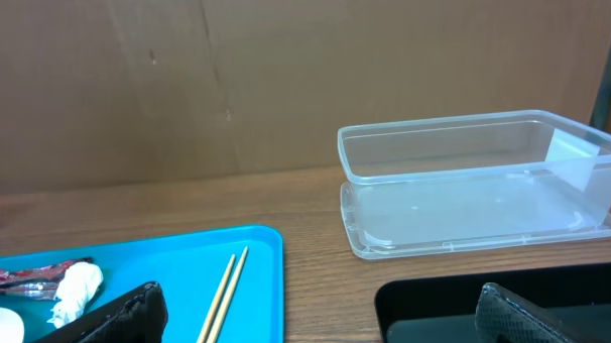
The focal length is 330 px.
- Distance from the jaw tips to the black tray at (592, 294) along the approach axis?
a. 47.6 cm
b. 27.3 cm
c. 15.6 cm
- c
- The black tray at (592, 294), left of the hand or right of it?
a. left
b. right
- b
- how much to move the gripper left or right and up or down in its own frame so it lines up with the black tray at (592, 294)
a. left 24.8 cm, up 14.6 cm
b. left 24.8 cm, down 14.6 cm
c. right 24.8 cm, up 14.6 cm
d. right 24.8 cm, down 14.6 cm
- d
